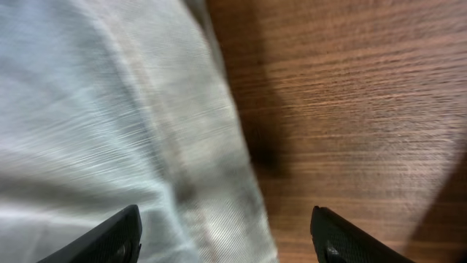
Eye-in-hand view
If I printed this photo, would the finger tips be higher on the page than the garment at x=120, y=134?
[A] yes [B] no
B
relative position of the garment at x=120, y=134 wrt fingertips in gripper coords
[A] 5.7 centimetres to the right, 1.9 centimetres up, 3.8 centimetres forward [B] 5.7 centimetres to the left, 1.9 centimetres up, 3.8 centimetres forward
B
